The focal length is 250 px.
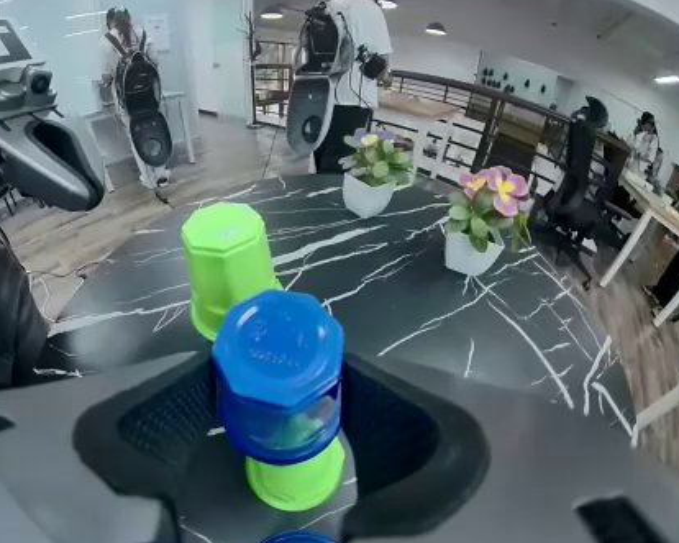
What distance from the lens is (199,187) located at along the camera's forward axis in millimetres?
1810

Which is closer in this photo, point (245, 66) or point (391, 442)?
point (391, 442)

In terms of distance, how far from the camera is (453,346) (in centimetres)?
28.1

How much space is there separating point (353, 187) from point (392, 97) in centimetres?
180.9

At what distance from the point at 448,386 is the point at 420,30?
5.01 meters

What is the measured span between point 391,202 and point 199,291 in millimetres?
433

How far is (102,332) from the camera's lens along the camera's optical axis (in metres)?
0.20

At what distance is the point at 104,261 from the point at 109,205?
6.505 ft

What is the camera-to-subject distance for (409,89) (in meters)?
2.51

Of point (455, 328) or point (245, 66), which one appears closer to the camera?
point (455, 328)

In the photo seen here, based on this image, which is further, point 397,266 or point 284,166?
point 284,166

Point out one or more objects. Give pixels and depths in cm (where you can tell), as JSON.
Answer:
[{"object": "upturned blue cup", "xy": [277, 368], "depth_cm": 9.4}, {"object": "smaller green cup", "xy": [299, 471]}]

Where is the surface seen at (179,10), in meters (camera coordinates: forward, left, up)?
(1.548, 1.738, 3.094)

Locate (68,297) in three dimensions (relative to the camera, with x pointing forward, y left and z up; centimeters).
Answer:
(84.5, 140.9, -21.1)

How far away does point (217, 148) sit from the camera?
2484mm

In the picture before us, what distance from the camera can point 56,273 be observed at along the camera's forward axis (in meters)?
0.91

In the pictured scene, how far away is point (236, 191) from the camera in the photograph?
0.46 m

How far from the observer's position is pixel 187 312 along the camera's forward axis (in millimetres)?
250
